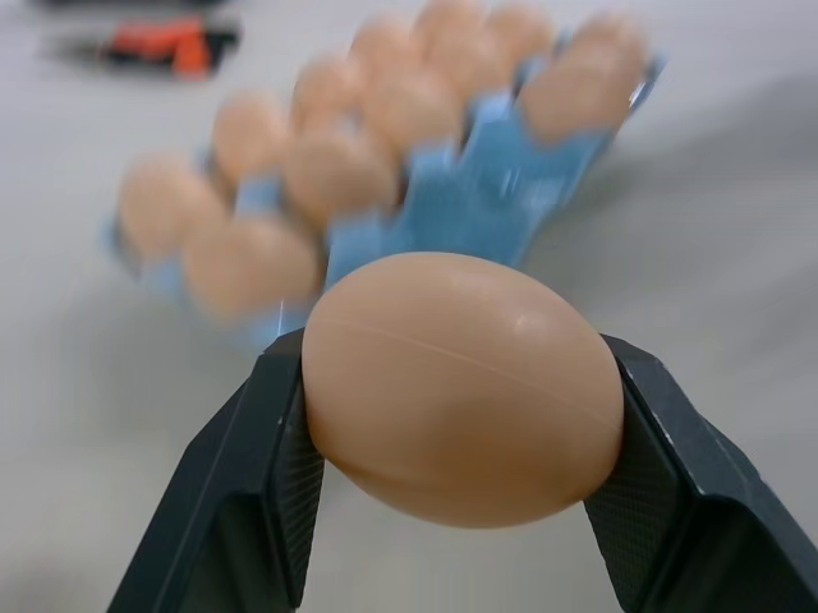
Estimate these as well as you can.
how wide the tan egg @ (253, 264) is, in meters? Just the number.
0.041
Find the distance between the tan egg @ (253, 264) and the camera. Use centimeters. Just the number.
15.0
